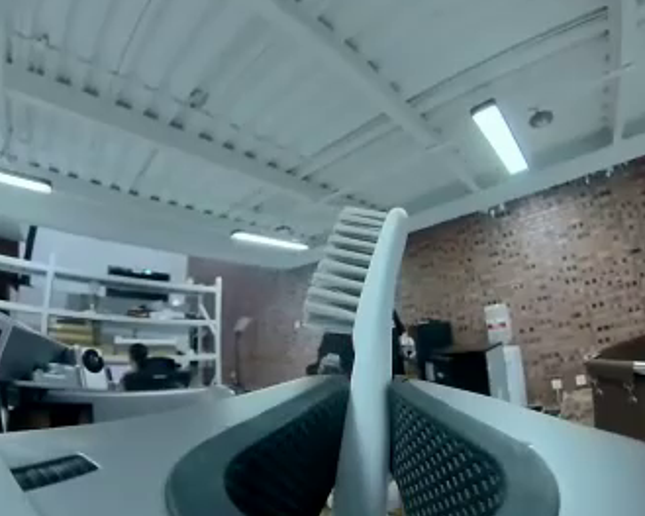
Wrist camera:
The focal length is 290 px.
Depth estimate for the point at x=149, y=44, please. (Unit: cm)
223
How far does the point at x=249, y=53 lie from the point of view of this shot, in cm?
248
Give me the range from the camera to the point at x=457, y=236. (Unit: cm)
511
